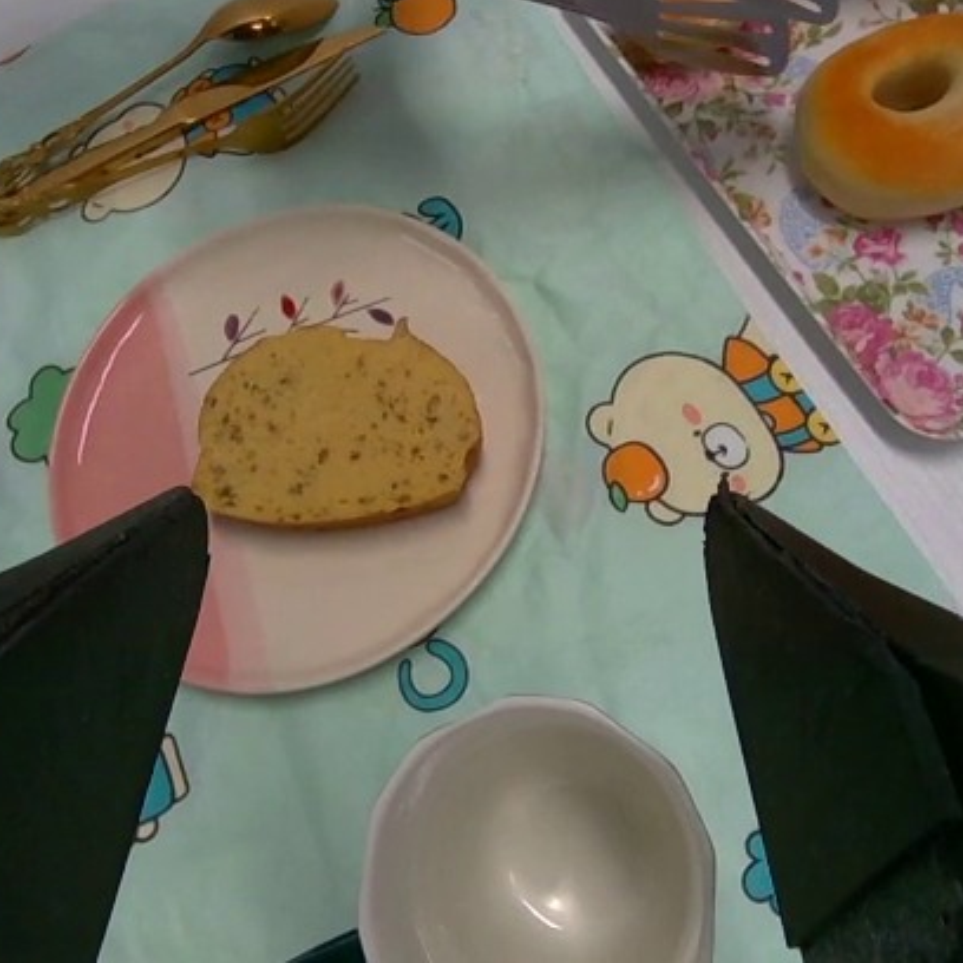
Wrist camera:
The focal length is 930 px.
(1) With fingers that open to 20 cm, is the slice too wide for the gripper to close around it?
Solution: no
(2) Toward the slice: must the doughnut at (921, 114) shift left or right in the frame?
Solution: left
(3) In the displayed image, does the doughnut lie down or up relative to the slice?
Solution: up
